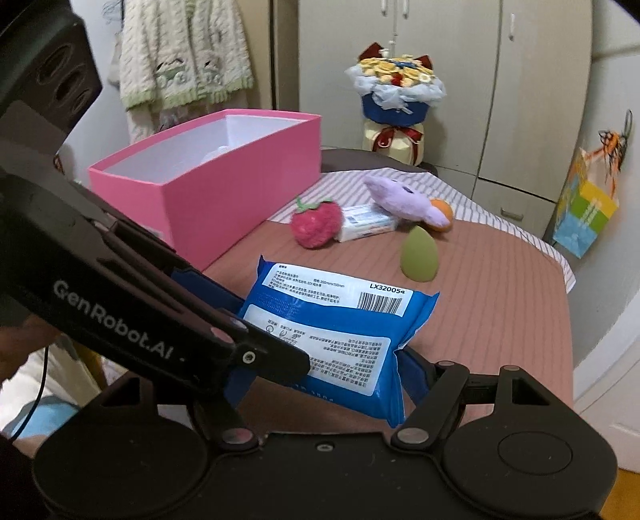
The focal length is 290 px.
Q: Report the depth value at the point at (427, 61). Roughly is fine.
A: The camera is 668 millimetres from the point at (427, 61).
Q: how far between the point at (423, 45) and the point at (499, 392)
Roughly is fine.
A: Approximately 1084 millimetres.
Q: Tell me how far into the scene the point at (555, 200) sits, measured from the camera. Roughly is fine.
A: Maybe 857 millimetres.
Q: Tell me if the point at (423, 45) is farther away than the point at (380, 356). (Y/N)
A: Y.
